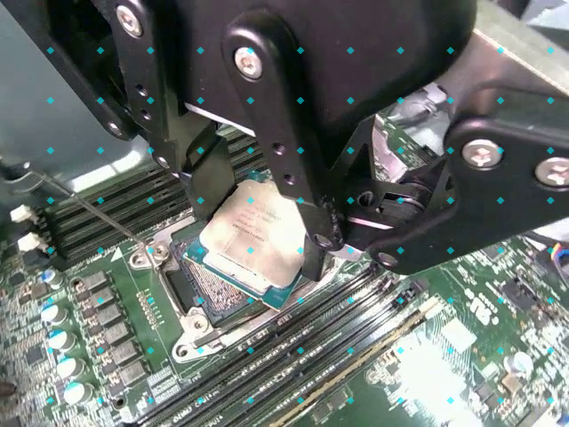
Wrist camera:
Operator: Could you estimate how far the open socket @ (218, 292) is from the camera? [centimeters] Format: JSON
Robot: {"value_cm": 17.8}
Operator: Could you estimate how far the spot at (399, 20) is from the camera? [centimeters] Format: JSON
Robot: {"value_cm": 5.1}
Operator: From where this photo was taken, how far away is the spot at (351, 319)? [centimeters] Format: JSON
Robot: {"value_cm": 17.4}
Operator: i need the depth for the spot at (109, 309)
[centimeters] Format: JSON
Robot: {"value_cm": 17.0}
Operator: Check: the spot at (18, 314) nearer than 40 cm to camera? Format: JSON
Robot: {"value": true}
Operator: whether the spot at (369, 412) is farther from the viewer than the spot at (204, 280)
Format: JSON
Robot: {"value": false}
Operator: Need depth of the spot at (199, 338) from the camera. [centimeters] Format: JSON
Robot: {"value_cm": 16.5}
